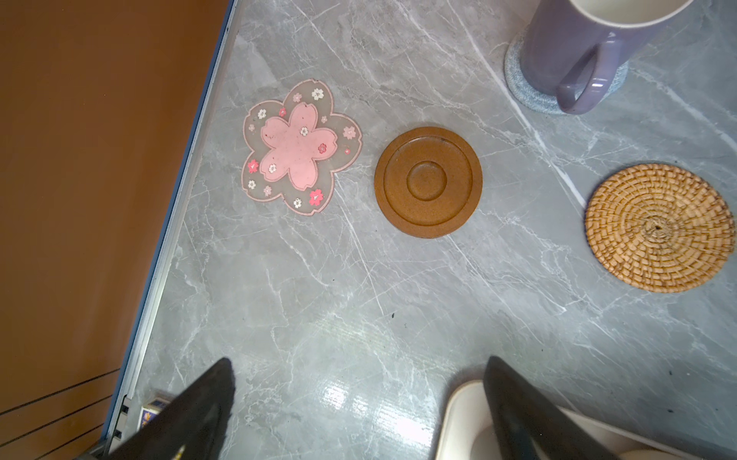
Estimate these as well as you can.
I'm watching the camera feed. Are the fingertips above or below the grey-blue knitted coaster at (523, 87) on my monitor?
below
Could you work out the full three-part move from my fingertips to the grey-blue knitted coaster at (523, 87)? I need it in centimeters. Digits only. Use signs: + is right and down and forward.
(17.1, -8.8, 23.2)
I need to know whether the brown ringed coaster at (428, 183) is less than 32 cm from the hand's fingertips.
yes
